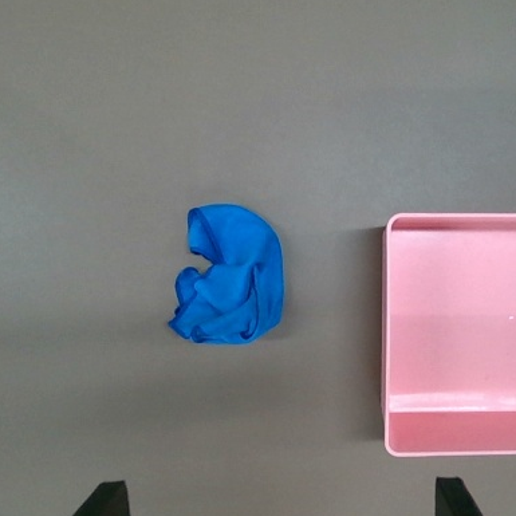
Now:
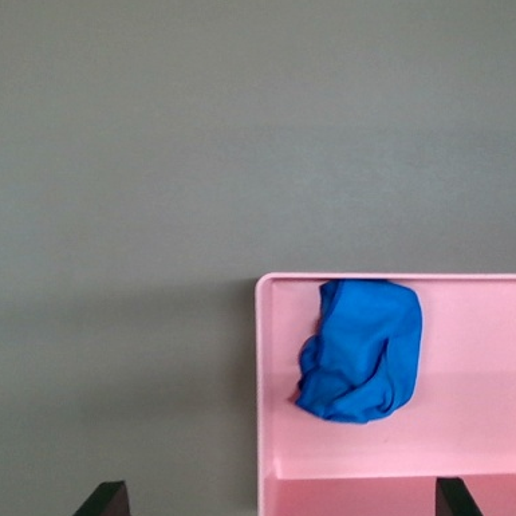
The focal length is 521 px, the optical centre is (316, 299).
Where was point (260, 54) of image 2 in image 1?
[376, 25]
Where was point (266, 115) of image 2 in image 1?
[381, 81]
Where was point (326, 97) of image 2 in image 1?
[435, 62]
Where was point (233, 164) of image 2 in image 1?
[352, 125]
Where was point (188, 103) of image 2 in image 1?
[312, 72]
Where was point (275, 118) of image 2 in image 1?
[389, 83]
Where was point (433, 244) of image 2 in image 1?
out of view
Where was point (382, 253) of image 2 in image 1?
[485, 205]
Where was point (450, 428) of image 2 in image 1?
out of view
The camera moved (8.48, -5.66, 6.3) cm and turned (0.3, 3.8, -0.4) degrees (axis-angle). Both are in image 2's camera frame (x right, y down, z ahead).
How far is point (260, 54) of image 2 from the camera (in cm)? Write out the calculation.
Same point in image 1: (376, 25)
Lens distortion: small
With the camera's turn undone = (376, 25) rotated by (-0.3, -3.8, 0.4) degrees = (343, 30)
Parallax in x = 343 - 260 = 83 px
Pixels from centre = 343 - 316 = 27 px
Depth = (focal length * move right - pixels from centre * move ahead) / parallax = (521 * 8.48 - 27 * 6.3) / 83 = (4418.08 - 170.1) / 83 = 4247.98 / 83 = 51.2 cm
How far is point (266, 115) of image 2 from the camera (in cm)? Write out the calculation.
Same point in image 1: (381, 81)
Lens distortion: small
With the camera's turn undone = (381, 81) rotated by (-0.3, -3.8, 0.4) degrees = (348, 86)
Parallax in x = 348 - 266 = 82 px
Pixels from centre = 348 - 316 = 32 px
Depth = (focal length * move right - pixels from centre * move ahead) / parallax = (521 * 8.48 - 32 * 6.3) / 82 = (4418.08 - 201.6) / 82 = 4216.48 / 82 = 51.4 cm
